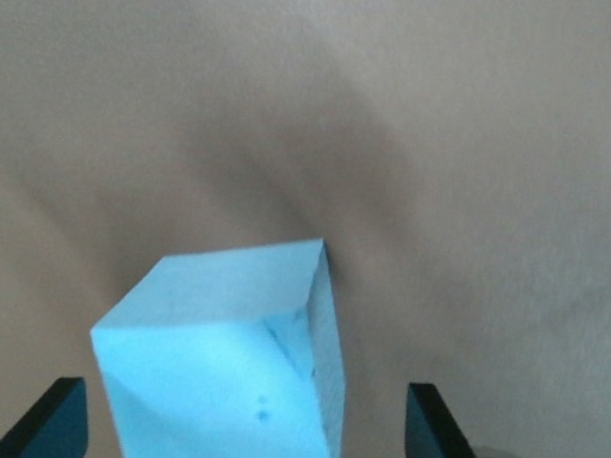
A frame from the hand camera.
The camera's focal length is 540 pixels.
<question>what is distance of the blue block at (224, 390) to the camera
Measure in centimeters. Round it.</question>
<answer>~15 centimeters.</answer>
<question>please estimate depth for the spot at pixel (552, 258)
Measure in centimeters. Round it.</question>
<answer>~19 centimeters.</answer>
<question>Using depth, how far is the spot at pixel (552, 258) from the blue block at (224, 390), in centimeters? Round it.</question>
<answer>~12 centimeters.</answer>
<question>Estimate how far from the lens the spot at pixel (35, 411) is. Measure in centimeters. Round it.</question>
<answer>~13 centimeters.</answer>
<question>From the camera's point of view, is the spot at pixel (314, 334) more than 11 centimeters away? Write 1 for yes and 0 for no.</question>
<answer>1</answer>
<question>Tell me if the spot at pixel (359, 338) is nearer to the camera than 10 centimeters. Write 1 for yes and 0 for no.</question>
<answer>0</answer>
